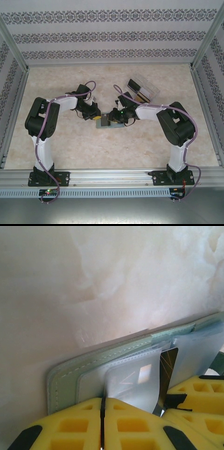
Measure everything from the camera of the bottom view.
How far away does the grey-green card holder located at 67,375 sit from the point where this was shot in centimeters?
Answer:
approximately 7.0 centimetres
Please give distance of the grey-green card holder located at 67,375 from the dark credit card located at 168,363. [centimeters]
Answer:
approximately 6.7 centimetres
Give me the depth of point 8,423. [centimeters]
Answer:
approximately 6.5 centimetres
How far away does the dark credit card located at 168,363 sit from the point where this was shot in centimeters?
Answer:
approximately 11.2 centimetres
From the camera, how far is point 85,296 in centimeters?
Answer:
approximately 6.4 centimetres
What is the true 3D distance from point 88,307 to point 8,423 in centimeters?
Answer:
approximately 5.2 centimetres
